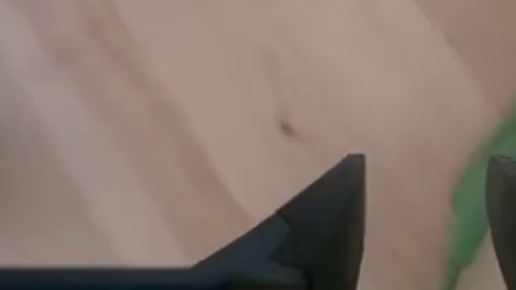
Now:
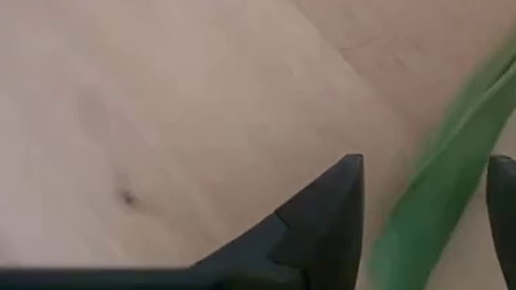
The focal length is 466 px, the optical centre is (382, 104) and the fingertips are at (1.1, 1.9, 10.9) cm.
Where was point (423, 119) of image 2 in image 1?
[505, 102]
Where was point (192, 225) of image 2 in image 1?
[327, 153]
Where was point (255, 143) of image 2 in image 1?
[380, 103]
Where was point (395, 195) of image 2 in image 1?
[472, 158]
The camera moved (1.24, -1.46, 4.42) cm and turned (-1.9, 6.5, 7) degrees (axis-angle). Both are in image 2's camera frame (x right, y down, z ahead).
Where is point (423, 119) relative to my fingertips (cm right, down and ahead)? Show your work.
Match in image 1: (505, 102)
Lens distortion: small
Without the rotation = (505, 102) rotated by (1.9, -6.5, -7) degrees = (448, 75)
Parallax in y = 75 - 119 = -44 px
Pixels from centre = 75 - 104 = -29 px
Depth = (focal length * move down - pixels from centre * move ahead) / parallax = (466 * (-1.46) - (-29) * 4.42) / (-44) = (-680.36 - (-128.18)) / (-44) = -552.18 / (-44) = 12.5 cm
Right of the camera = (x - centre x) * depth / focal length = (423 - 382) * 12.5 / 466 = 1.1 cm
Down from the camera = (y - centre y) * depth / focal length = (119 - 104) * 12.5 / 466 = 0.4 cm
From the fingertips = (right, down, depth) - fingertips = (1.1, 0.4, 12.5) - (1.1, 1.9, 10.9) = (0.0, -1.5, 1.6) cm
Is that point where the fingertips would close? no
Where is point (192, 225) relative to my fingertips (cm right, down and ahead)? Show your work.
Match in image 1: (327, 153)
Lens distortion: small
Without the rotation = (327, 153) rotated by (1.9, -6.5, -7) degrees = (278, 148)
Parallax in x = 278 - 192 = 86 px
Pixels from centre = 278 - 382 = -104 px
Depth = (focal length * move right - pixels from centre * move ahead) / parallax = (466 * 1.24 - (-104) * 4.42) / 86 = (577.84 - (-459.68)) / 86 = 1037.52 / 86 = 12.1 cm
Right of the camera = (x - centre x) * depth / focal length = (192 - 382) * 12.1 / 466 = -4.9 cm
Down from the camera = (y - centre y) * depth / focal length = (225 - 104) * 12.1 / 466 = 3.1 cm
From the fingertips = (right, down, depth) - fingertips = (-4.9, 3.1, 12.1) - (1.1, 1.9, 10.9) = (-6.0, 1.2, 1.2) cm
Is that point where the fingertips would close? no
